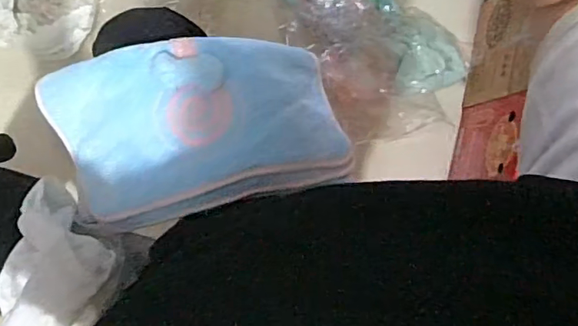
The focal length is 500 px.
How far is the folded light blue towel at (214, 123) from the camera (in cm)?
54.4
